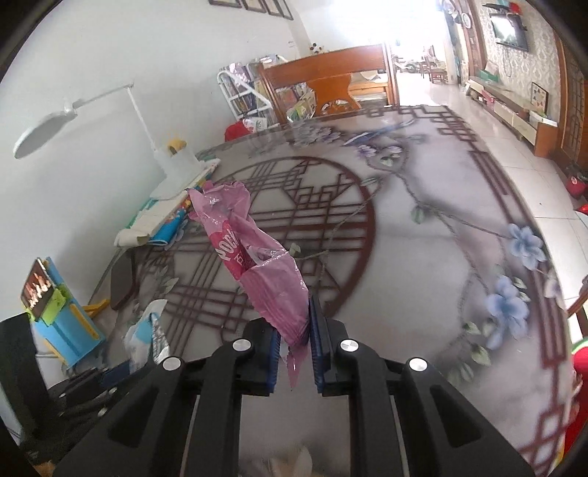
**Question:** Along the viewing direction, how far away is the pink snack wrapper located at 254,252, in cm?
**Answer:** 10.5 cm

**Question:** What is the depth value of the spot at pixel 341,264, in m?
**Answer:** 0.234 m

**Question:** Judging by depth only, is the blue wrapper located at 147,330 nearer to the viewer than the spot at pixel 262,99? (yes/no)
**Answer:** Yes

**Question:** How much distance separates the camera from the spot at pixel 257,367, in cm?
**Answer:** 6.9 cm

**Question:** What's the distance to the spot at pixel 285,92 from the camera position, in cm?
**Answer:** 114.0 cm

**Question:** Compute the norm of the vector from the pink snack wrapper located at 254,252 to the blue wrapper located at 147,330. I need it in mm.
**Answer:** 137 mm

